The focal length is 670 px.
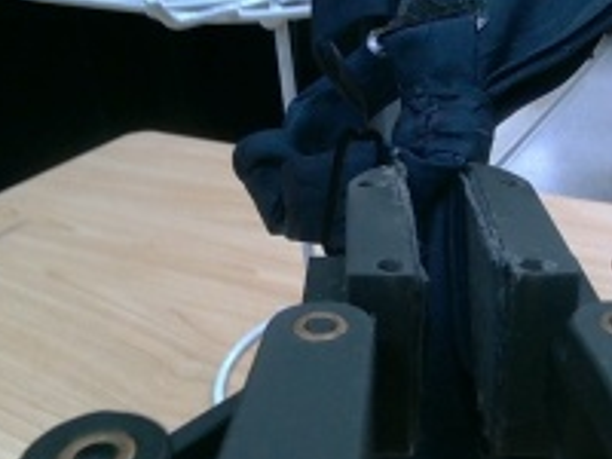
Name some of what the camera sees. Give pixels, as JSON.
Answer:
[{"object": "crumpled tie", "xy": [439, 53]}]

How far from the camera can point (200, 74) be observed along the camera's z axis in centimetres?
154.4

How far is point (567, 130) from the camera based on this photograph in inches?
89.49

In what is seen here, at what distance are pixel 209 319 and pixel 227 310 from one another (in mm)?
13

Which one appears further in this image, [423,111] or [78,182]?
[78,182]

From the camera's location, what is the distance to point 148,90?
158.0cm

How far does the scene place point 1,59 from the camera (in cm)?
131.6

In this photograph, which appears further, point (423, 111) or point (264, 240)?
point (264, 240)

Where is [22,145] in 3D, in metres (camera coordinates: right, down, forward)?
(-0.564, -0.172, 1.399)

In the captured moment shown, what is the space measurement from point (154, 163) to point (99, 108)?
93.0 centimetres

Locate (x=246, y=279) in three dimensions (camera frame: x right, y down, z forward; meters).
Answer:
(-0.039, 0.034, 0.460)

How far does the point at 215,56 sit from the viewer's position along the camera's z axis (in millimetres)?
1522

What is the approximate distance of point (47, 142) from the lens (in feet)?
4.742

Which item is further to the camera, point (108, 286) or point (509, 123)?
point (509, 123)

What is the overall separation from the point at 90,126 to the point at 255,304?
3.957 feet

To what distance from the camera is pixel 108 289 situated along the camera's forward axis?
471 millimetres

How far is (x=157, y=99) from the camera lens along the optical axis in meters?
1.586

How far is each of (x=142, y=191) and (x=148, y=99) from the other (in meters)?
1.038
